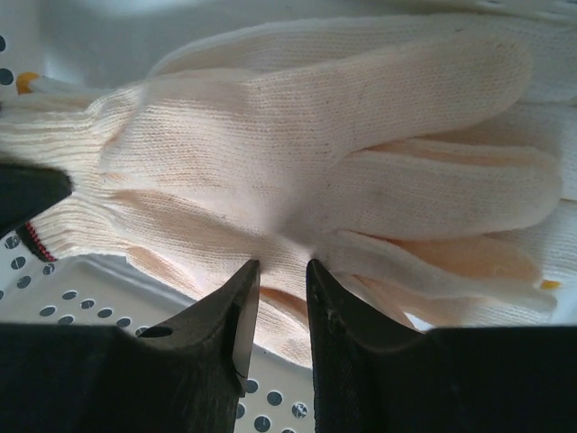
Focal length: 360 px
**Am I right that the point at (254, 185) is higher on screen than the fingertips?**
yes

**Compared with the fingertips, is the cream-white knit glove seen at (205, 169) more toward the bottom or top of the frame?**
top

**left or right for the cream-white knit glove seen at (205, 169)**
left

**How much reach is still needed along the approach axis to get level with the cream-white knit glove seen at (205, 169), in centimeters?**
1.0 cm

